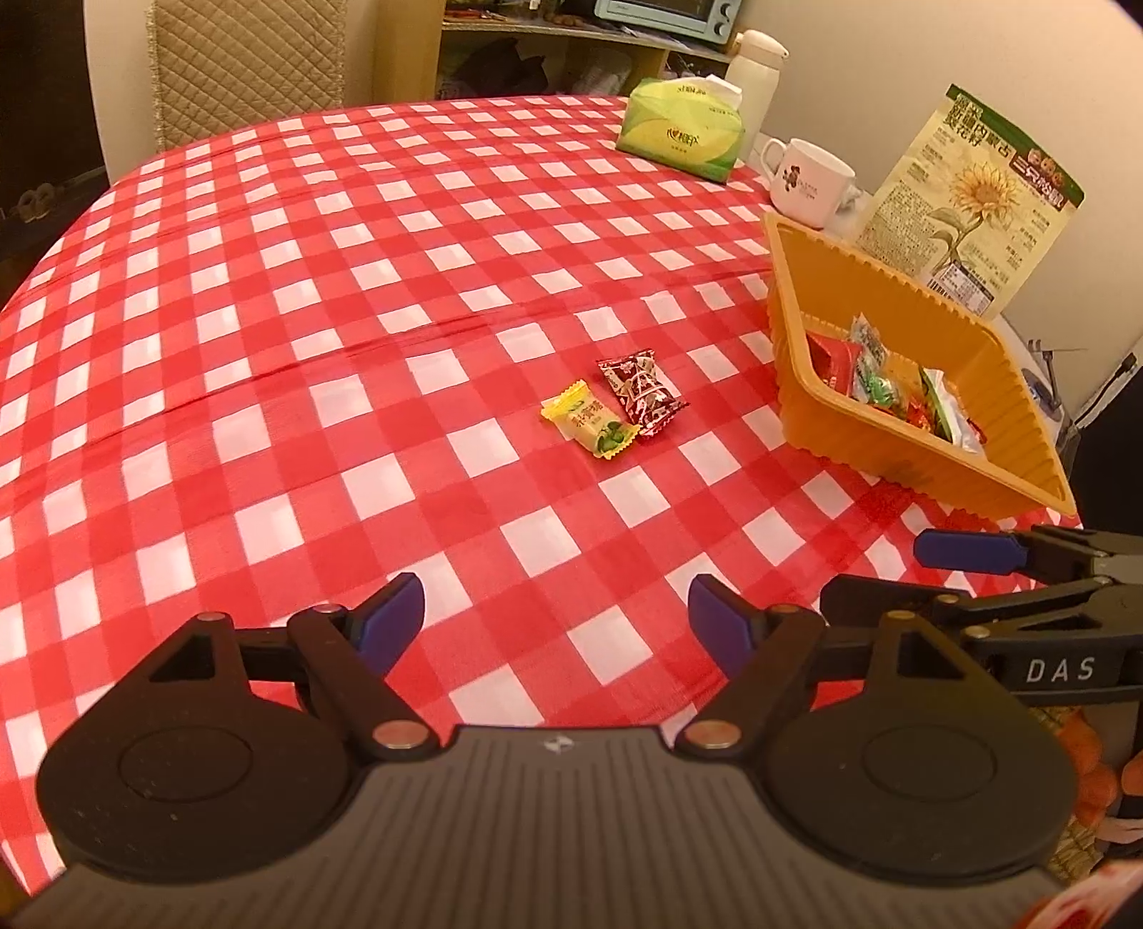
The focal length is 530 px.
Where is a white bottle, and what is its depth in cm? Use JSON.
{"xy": [756, 69], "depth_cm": 52.1}
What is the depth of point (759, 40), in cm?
49.3
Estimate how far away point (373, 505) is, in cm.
23.5
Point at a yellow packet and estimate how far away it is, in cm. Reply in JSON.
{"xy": [573, 411], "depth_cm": 28.1}
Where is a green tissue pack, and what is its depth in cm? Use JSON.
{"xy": [684, 123], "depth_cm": 50.0}
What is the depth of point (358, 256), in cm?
34.3
